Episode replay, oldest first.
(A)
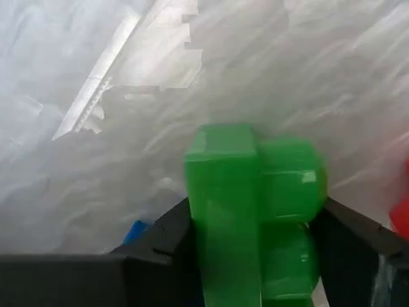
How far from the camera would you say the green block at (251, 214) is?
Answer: The depth is 3.0 in.
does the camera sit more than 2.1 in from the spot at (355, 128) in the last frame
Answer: Yes
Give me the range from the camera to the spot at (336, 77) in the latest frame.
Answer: Roughly 3.7 in.
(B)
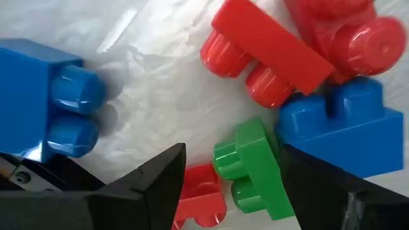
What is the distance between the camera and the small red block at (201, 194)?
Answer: 5.8 in from the camera.
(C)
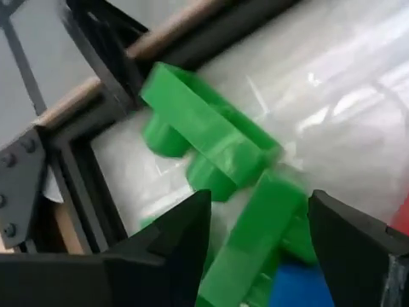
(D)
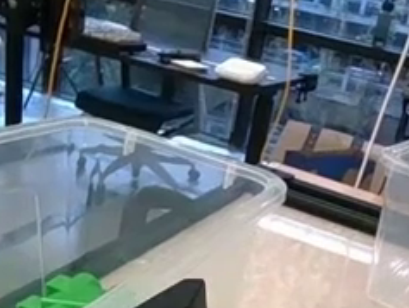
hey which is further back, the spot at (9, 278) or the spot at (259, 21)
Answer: It's the spot at (259, 21).
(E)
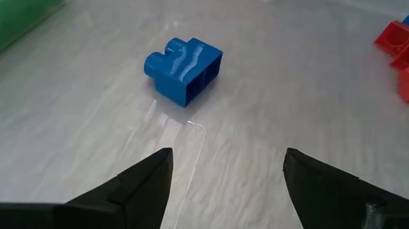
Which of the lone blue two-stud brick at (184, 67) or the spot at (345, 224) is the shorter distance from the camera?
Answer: The spot at (345, 224), it seems.
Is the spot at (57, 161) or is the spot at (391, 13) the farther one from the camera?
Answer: The spot at (391, 13) is deeper.
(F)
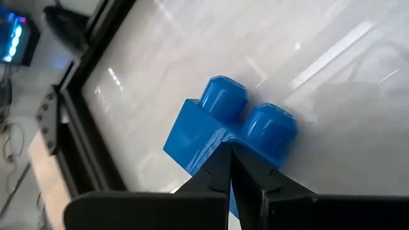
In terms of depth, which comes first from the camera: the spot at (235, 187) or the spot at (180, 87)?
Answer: The spot at (235, 187), I think.
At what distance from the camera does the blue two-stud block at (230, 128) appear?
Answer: I'd estimate 3.8 in.
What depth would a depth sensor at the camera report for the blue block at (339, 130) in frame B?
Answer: Roughly 4.9 in.
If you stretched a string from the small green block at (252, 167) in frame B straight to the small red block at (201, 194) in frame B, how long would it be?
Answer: 1.6 in or so.
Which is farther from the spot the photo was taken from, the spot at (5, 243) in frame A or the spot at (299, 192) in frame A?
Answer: The spot at (5, 243) in frame A is more distant.
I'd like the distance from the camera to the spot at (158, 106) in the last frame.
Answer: The spot at (158, 106) in the last frame sits about 5.8 in away.
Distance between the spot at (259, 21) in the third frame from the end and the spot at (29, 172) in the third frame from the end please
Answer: About 125.0 in apart.
